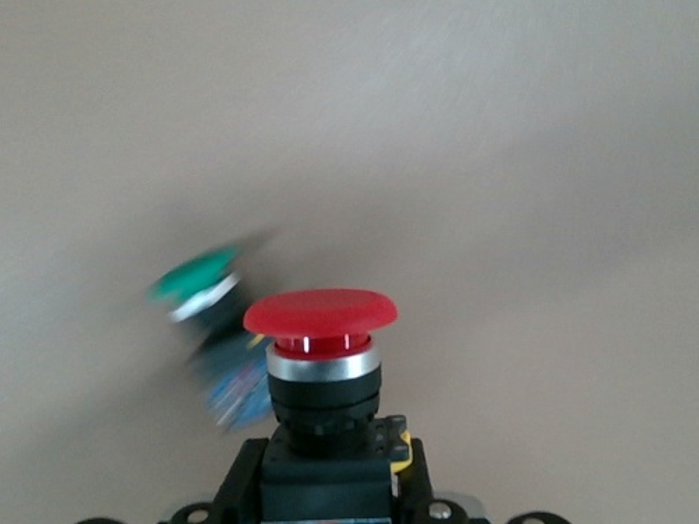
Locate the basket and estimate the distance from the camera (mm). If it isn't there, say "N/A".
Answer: N/A
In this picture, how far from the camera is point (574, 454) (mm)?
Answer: 294 mm
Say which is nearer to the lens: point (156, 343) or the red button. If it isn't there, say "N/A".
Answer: the red button
